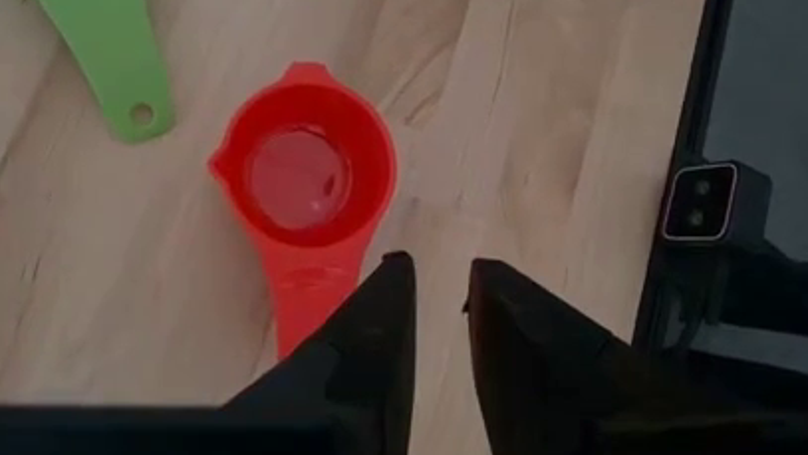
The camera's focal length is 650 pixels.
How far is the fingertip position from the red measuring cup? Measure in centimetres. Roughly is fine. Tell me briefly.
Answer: Around 22 cm, I'd say.
